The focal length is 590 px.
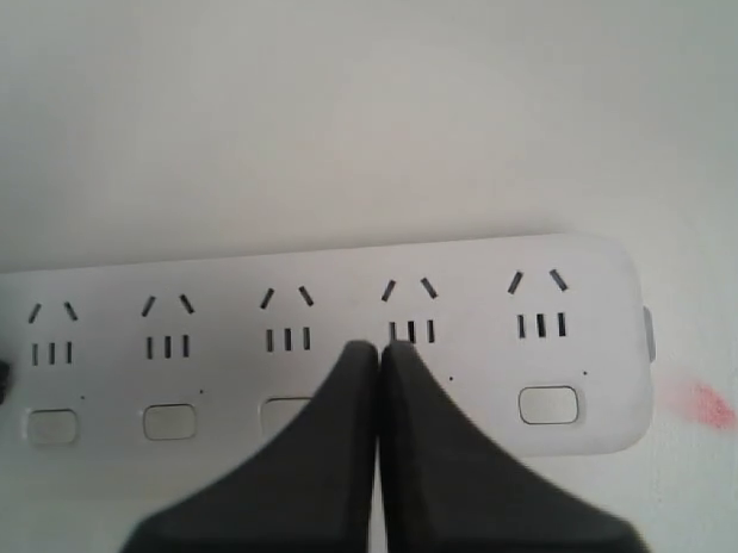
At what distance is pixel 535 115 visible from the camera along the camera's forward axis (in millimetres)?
222

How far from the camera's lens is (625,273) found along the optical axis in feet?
0.626

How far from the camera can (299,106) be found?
0.762 feet

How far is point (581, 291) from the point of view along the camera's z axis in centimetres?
19.2

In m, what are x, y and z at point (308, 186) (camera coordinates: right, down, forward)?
(-0.024, -0.035, 0.229)

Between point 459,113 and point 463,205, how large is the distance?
0.036m

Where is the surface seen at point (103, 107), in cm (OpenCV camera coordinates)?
(-10.9, -6.9, 24.1)

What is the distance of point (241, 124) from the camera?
23.4cm

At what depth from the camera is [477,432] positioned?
81 mm

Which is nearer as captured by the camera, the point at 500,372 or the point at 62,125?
the point at 500,372

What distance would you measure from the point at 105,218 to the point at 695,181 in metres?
0.226

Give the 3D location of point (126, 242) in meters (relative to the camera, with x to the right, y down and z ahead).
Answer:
(-0.096, -0.014, 0.235)

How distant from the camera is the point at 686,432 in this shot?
210 mm

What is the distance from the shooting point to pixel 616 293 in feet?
0.624

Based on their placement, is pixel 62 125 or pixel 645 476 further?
pixel 62 125

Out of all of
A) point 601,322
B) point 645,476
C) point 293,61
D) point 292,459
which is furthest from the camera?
point 293,61

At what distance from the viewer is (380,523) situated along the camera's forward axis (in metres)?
0.218

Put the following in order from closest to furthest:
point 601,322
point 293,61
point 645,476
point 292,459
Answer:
point 292,459 < point 601,322 < point 645,476 < point 293,61

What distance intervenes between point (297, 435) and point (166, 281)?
145 mm

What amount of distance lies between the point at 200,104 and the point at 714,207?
200 mm

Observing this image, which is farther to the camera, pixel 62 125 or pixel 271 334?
pixel 62 125

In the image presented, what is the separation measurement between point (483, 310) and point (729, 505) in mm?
110

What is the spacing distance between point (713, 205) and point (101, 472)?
0.772ft
